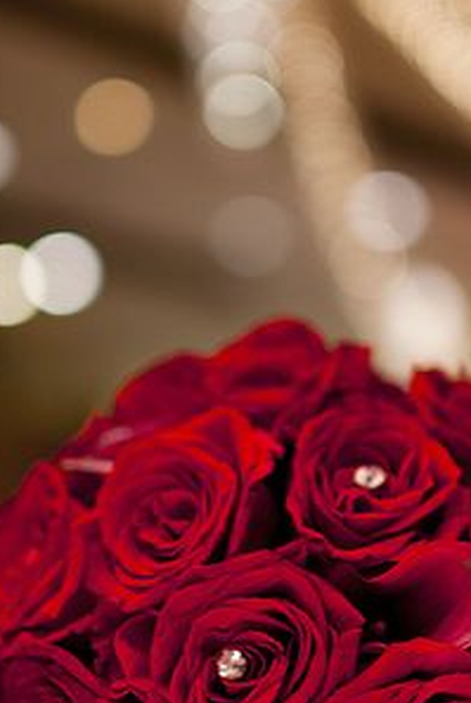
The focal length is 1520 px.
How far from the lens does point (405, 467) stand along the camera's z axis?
0.64m

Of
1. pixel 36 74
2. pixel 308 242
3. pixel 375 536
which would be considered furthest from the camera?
pixel 308 242

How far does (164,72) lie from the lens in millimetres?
3357

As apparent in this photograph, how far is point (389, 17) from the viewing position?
2860mm

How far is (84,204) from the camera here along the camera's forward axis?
12.3ft

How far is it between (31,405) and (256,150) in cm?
94

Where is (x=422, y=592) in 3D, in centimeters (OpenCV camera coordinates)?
(8, 10, 62)

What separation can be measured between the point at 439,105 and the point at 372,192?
0.42 meters

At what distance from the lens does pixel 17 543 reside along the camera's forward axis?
2.28ft

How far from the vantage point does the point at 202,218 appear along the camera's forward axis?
406 centimetres

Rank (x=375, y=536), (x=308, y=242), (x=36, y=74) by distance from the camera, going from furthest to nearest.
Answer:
1. (x=308, y=242)
2. (x=36, y=74)
3. (x=375, y=536)

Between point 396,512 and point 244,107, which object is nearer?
point 396,512

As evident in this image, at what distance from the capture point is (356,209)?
12.3 ft

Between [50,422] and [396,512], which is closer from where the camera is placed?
[396,512]

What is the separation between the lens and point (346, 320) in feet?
13.1

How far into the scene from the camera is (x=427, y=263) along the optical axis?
403cm

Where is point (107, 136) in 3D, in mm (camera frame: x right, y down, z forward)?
(-299, -505, 3559)

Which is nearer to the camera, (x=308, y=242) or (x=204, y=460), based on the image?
(x=204, y=460)

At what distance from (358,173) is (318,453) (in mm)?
3087

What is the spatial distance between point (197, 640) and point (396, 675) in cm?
8

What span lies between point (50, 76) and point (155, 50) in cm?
23

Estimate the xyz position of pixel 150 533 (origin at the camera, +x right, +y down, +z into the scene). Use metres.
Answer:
(-0.03, 0.07, 0.63)

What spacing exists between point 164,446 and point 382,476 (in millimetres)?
94
